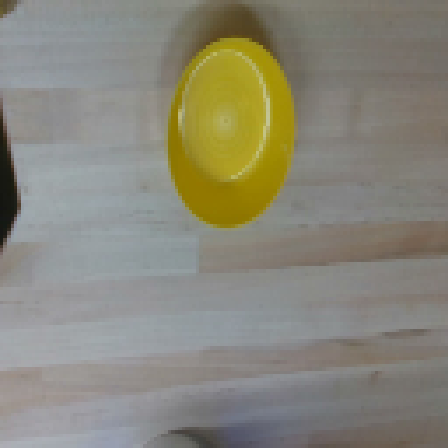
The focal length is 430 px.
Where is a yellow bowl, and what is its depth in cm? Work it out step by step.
Location: (232, 131)
Endpoints: (169, 133), (292, 133)
Apparent span = 292 - 169 = 123 px
Actual span ≈ 11.1 cm
Distance = focal length × actual span / apparent span = 430 × 11.1 / 123 = 38.8 cm
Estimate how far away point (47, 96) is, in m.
0.37
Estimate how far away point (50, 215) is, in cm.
40.3
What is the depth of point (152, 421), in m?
0.50
